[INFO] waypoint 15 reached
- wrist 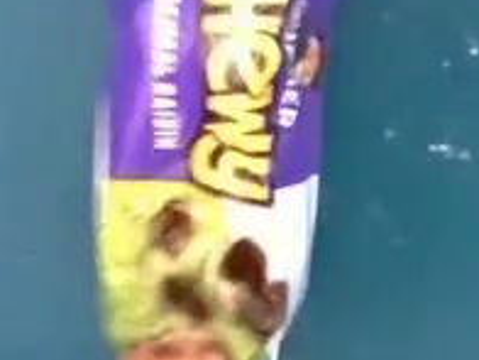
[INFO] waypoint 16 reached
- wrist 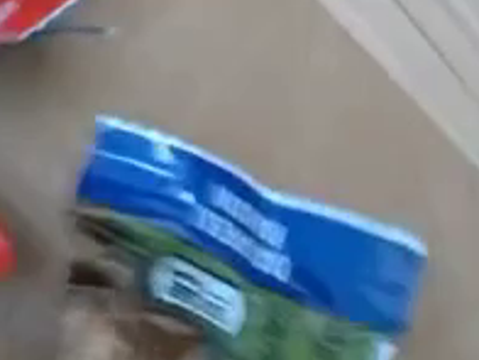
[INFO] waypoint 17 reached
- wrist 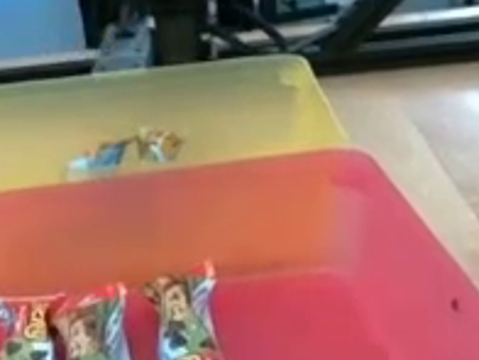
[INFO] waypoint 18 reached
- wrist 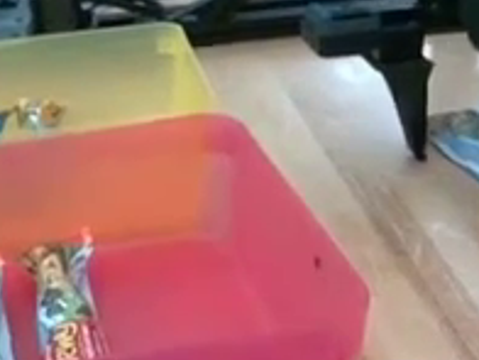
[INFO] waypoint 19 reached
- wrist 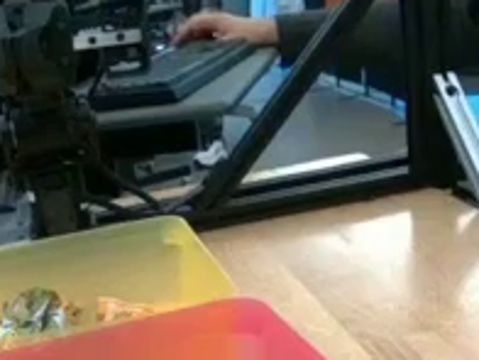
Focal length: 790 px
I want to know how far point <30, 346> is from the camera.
approximately 399 mm

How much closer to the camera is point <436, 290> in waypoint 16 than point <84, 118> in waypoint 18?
455 mm

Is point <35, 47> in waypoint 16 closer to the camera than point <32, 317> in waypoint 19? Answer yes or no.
yes

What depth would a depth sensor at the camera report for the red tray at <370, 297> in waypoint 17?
approximately 414 mm

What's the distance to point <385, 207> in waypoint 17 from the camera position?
approximately 399 mm

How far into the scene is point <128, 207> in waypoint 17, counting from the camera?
approximately 421 mm

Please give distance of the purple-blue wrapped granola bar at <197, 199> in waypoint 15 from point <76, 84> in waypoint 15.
approximately 44 mm

